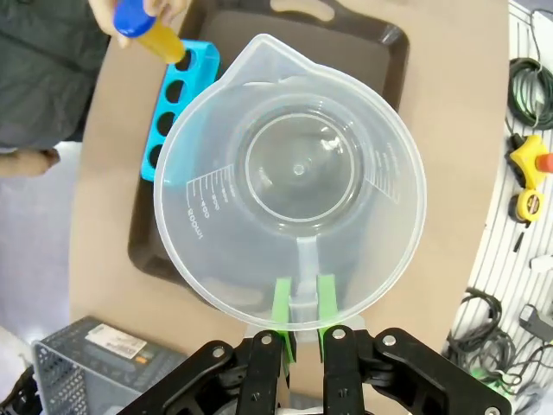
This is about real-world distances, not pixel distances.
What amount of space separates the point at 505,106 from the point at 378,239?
41.0cm

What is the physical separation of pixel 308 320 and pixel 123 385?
319 mm

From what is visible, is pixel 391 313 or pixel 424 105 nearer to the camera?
pixel 424 105

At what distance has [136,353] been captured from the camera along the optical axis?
1.250ft

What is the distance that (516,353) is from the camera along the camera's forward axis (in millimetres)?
529

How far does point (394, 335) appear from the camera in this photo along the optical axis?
98 millimetres

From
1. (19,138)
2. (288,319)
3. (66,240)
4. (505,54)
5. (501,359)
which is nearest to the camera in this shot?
(288,319)

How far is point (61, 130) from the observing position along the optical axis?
1.518ft

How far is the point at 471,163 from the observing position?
37.3 centimetres

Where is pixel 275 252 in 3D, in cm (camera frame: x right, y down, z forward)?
(-0.2, 2.0, 15.7)

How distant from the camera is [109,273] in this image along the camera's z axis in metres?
0.419

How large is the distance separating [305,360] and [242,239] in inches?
13.41

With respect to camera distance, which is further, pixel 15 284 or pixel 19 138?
pixel 15 284

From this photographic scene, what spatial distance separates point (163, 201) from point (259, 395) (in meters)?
0.071

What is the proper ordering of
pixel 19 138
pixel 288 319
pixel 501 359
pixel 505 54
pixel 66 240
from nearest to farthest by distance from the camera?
pixel 288 319
pixel 505 54
pixel 19 138
pixel 501 359
pixel 66 240

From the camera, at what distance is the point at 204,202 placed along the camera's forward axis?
0.434 ft

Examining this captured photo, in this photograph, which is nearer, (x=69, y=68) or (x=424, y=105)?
(x=424, y=105)

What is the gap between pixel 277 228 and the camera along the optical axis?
168 mm

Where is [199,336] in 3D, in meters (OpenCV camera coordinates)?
(-0.115, 0.180, 0.422)

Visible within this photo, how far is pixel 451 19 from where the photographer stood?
346 mm

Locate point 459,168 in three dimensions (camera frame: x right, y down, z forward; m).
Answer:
(0.245, -0.060, 0.375)

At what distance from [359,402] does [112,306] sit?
461mm

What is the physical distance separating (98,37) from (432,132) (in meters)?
0.579
